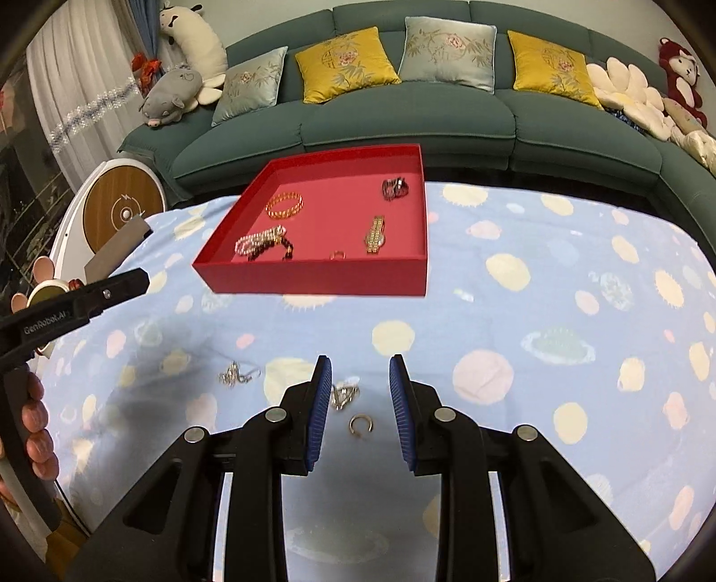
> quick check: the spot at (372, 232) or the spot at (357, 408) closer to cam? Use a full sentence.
Comparing the spot at (372, 232) with the spot at (357, 408), the nearer to the camera is the spot at (357, 408).
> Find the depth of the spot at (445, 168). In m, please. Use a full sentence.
The depth of the spot at (445, 168) is 0.961 m.
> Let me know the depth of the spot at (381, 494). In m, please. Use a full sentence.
The distance from the camera to the spot at (381, 494) is 0.144 m.
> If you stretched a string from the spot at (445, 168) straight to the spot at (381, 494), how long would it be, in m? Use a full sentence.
As the crow flies, the spot at (445, 168) to the spot at (381, 494) is 1.071 m.
